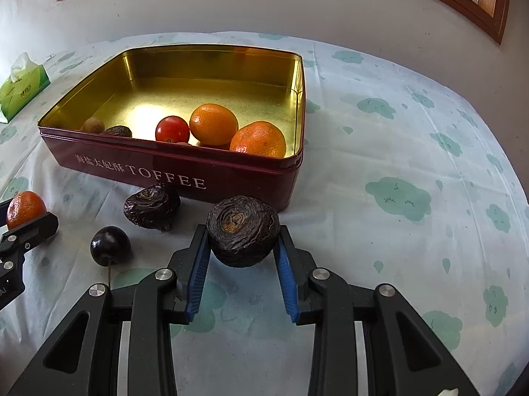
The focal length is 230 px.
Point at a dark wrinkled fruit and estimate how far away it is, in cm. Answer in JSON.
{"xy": [243, 226], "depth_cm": 10.6}
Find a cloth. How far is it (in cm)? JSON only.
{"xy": [409, 195], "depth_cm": 16.0}
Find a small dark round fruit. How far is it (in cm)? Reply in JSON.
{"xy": [111, 245], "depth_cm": 11.3}
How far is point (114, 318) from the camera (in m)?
0.061
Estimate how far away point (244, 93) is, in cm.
25.2
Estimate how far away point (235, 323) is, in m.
0.106
